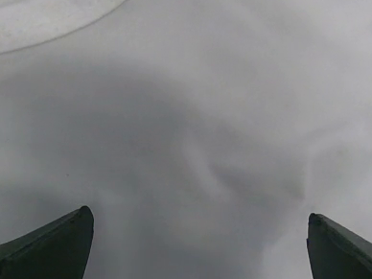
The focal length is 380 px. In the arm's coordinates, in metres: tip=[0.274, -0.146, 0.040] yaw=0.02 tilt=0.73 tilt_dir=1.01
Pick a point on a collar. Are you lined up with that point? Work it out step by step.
Collar: pixel (33, 25)
Where the gripper would land if lowered straight down: (173, 197)
Error right in the image ≈ -0.052 m
Error up in the image ≈ 0.073 m
Image right, in the arm's axes = (cos(yaw), sin(yaw)) = (cos(0.02), sin(0.02)) = (1.000, 0.020)
Image up, in the arm's axes = (-sin(yaw), cos(yaw)) = (-0.020, 1.000)
Move = error right × image right + error up × image up = -0.052 × (1.000, 0.020) + 0.073 × (-0.020, 1.000) = (-0.053, 0.072) m
Goal = tip + move = (0.274, -0.146) + (-0.053, 0.072) = (0.221, -0.074) m
Length of the move = √((-0.053)² + 0.072²) = 0.089 m
Lined up (within 0.02 m)? 0.089 ≥ 0.02, so no
